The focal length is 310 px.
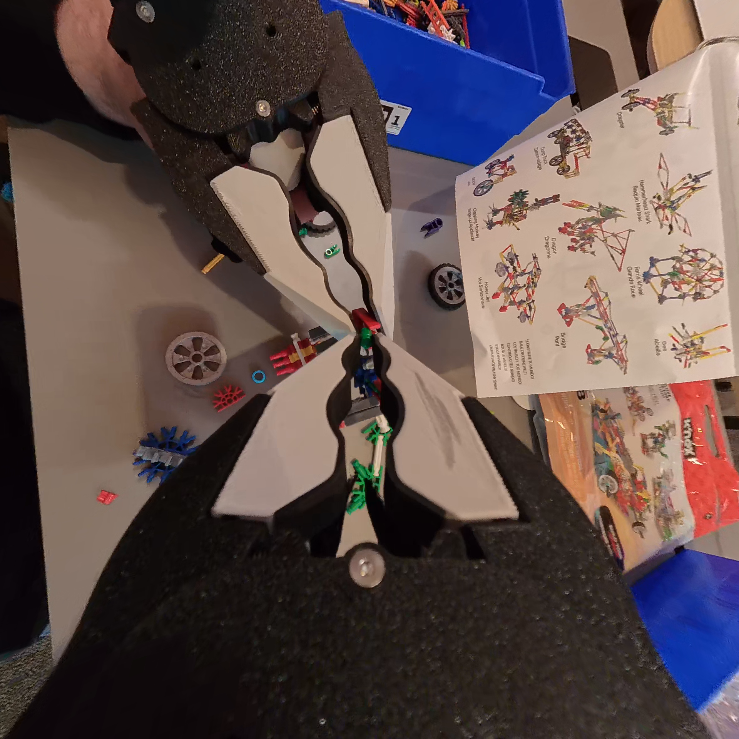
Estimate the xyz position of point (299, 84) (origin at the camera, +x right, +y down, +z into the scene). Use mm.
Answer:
(-27, -111, 121)

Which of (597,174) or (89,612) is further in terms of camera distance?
(597,174)

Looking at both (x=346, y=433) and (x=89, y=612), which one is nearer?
(x=89, y=612)

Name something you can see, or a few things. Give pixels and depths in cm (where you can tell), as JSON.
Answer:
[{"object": "green rod", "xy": [364, 335]}, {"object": "grey wheel", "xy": [196, 357], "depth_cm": 22.6}, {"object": "blue bin", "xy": [460, 92], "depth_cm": 25.0}]

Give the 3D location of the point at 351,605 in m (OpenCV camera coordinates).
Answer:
(-0.003, 0.036, 0.047)

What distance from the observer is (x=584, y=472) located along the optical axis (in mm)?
313

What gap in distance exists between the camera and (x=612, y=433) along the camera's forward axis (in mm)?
360

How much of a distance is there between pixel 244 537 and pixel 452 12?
51.7 cm

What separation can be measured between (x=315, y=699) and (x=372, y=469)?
8.83 inches

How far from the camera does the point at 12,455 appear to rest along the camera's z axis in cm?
23.4

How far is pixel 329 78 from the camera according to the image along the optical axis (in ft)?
0.414

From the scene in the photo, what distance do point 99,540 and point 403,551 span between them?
0.696 feet

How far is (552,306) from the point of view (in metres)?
0.196

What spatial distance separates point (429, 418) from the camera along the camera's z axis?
0.087 meters

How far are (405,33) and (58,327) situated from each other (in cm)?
29.5

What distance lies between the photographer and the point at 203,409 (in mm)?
223

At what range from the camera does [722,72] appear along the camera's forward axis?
0.173 metres

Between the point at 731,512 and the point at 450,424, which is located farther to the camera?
the point at 731,512
